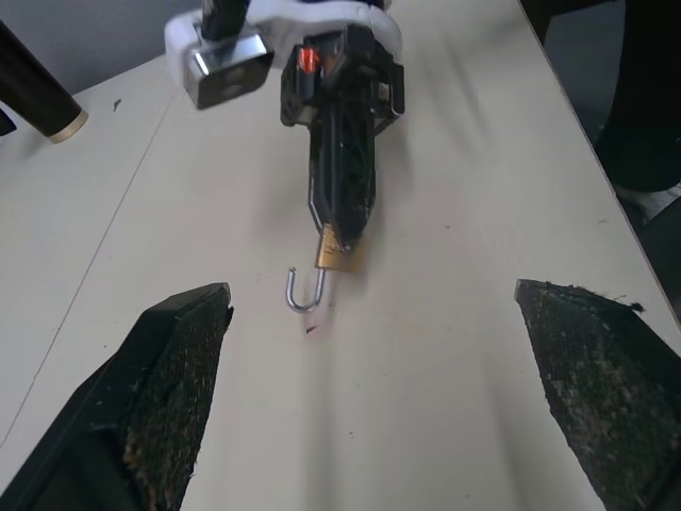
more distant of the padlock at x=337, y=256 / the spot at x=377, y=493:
the padlock at x=337, y=256
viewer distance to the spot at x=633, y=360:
6.4 cm
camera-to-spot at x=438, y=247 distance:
22.4 cm
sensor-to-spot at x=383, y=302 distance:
21.8 cm
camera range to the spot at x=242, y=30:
19.4 cm
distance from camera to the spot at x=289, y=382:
21.5 cm
